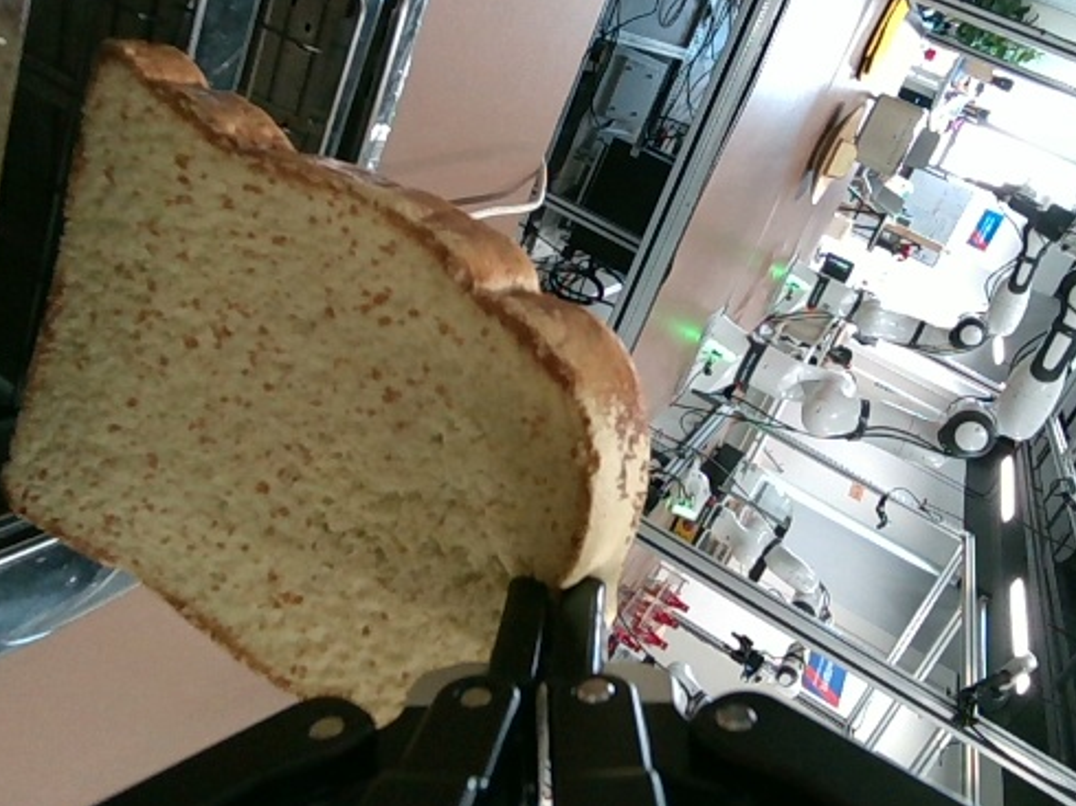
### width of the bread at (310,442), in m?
My estimate is 0.134 metres.

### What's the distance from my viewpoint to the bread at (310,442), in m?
Around 0.164 metres.

